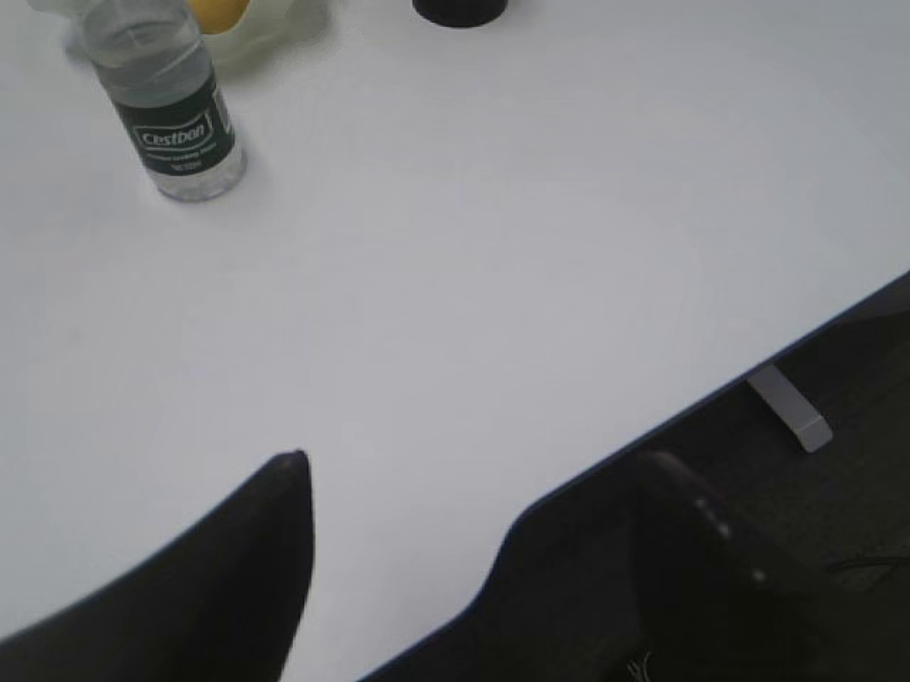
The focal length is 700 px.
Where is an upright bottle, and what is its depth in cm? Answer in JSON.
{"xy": [168, 107], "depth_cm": 36.8}
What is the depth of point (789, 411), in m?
1.169
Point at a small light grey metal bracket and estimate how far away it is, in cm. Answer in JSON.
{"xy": [789, 405], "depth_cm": 117.5}
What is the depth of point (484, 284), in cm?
38.6
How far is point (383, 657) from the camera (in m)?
0.283
